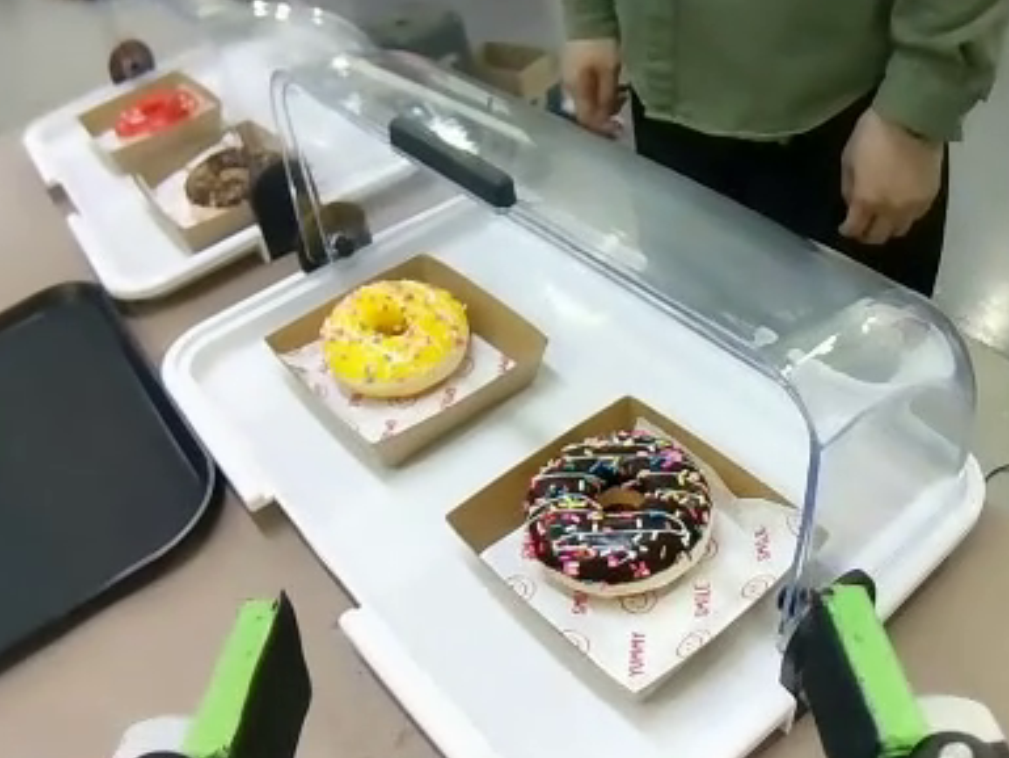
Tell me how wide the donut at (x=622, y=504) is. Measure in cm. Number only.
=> 9.0
